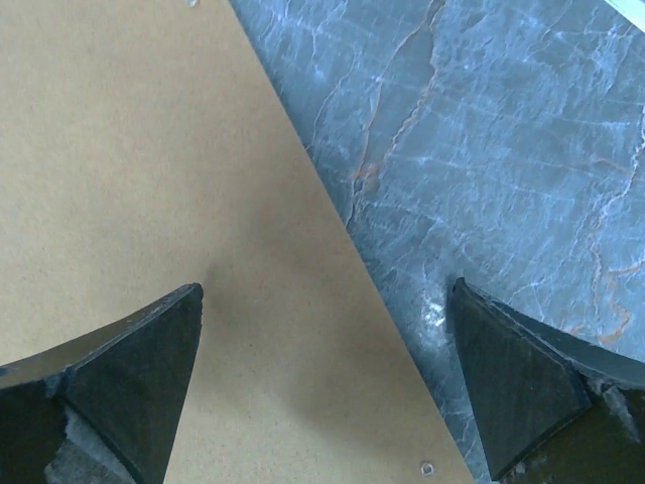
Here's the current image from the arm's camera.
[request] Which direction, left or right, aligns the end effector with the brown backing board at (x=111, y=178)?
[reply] Left.
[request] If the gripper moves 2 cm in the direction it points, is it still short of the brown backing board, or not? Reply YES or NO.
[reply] YES.
